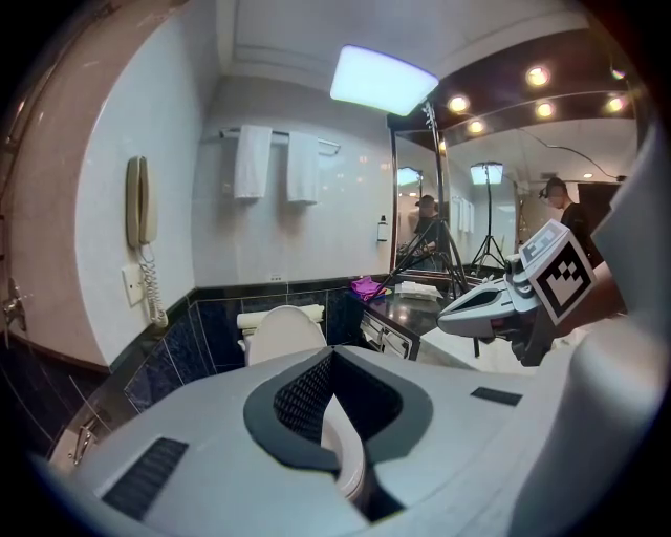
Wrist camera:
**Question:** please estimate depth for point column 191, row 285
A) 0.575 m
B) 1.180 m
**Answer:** A)

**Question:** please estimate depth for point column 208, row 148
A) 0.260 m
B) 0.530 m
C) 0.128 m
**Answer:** B)

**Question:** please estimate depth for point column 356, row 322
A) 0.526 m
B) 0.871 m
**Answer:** B)

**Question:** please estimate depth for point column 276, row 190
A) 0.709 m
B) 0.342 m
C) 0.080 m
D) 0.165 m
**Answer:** A)

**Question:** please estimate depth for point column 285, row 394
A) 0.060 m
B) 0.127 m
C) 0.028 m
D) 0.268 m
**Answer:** A)

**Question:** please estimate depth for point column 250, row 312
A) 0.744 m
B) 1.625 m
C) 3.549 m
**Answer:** A)

